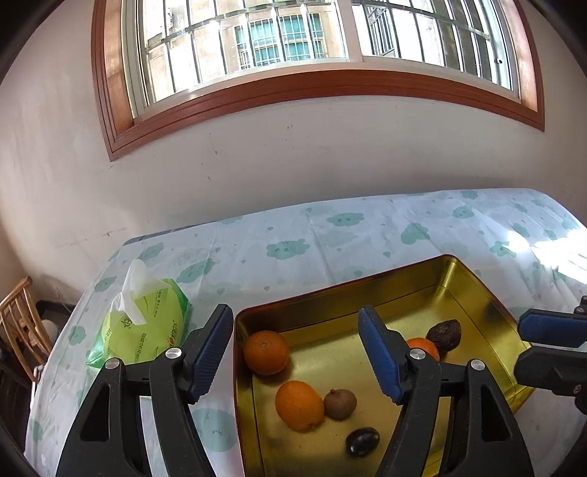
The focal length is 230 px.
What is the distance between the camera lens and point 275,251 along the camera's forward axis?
1.117 ft

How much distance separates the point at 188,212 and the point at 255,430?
23.93 inches

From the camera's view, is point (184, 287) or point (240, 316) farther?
point (184, 287)

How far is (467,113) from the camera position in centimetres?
40.1

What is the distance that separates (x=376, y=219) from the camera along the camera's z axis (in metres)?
0.374

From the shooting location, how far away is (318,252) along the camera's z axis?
0.323m

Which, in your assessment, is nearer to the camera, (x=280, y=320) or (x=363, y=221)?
(x=280, y=320)

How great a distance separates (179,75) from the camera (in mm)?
534

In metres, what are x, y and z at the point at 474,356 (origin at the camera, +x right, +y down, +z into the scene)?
(0.175, 0.106, 0.149)

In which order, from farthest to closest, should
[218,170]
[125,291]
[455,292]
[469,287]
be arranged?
[218,170] > [455,292] > [469,287] > [125,291]

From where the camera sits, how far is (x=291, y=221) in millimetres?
406

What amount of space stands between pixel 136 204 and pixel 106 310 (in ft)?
1.468

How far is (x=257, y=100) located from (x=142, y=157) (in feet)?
1.212

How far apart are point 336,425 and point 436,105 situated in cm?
66.5

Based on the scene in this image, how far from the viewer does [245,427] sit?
0.115 m

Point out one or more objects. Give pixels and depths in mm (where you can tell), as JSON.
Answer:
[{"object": "dark plum", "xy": [362, 442]}, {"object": "green tissue pack", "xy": [147, 330], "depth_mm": 175}, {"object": "small brown fruit", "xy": [340, 404], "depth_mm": 136}, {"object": "dark wrinkled fruit", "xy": [445, 334], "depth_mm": 155}, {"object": "window", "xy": [294, 55]}, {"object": "wooden chair", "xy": [22, 323]}]

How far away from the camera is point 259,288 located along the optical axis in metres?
0.282

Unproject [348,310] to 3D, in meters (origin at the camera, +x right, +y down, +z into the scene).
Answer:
(0.055, 0.063, 0.221)
